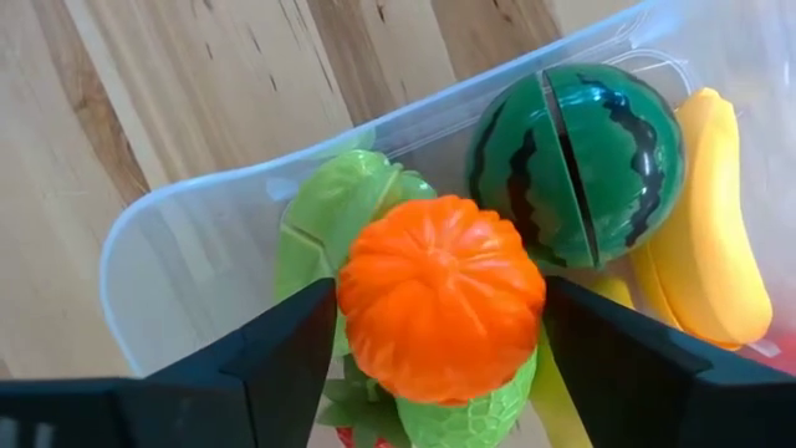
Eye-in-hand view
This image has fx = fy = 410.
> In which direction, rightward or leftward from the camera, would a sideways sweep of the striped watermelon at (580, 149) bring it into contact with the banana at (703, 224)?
rightward
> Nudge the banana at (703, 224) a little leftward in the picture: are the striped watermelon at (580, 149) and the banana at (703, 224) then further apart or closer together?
closer together
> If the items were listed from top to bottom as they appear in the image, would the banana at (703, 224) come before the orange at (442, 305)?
yes
